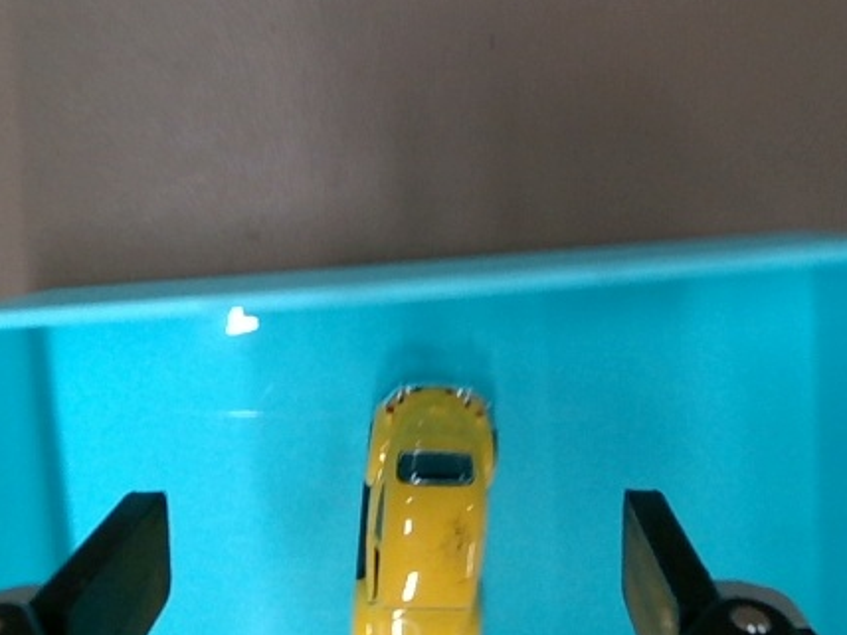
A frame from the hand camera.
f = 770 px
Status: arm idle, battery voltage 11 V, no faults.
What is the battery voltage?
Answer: The battery voltage is 11 V.
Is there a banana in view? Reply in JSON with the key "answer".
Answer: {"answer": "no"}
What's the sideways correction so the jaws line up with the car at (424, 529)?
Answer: right by 0.003 m
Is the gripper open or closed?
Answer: It is open.
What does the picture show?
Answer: A yellow toy car sits in a bright blue tray between two dark gripper fingers, with a plain brownish surface beyond the tray.
